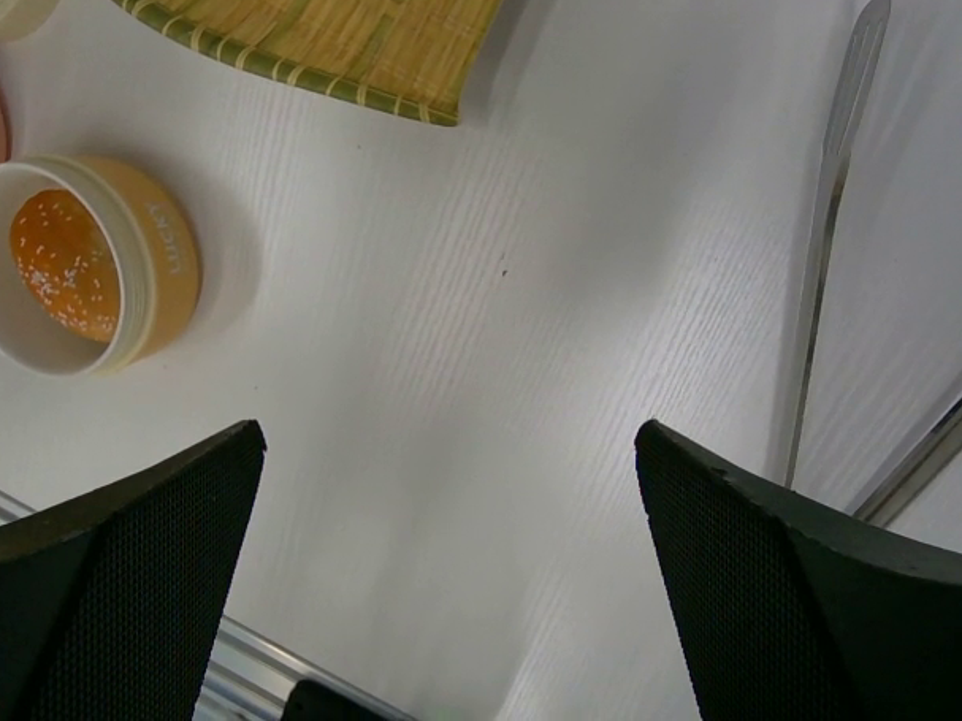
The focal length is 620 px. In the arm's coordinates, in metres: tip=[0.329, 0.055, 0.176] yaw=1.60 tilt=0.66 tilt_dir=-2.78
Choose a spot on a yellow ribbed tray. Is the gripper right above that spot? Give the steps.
Yellow ribbed tray: pixel (382, 35)
Where the gripper would land: (533, 306)
Error right in the image ≈ -0.066 m
Error up in the image ≈ 0.119 m
Image right, in the arm's axes = (cos(yaw), sin(yaw)) = (cos(1.60), sin(1.60)) = (-0.029, 1.000)
Image up, in the arm's axes = (-sin(yaw), cos(yaw)) = (-1.000, -0.029)
Move = error right · image right + error up · image up = -0.066 · (-0.029, 1.000) + 0.119 · (-1.000, -0.029) = (-0.117, -0.069) m
New position = tip + move = (0.329, 0.055) + (-0.117, -0.069) = (0.212, -0.014) m
Distance to move = √((-0.117)² + (-0.069)²) = 0.136 m
Lined up (within 0.02 m)? 0.136 ≥ 0.02, so no
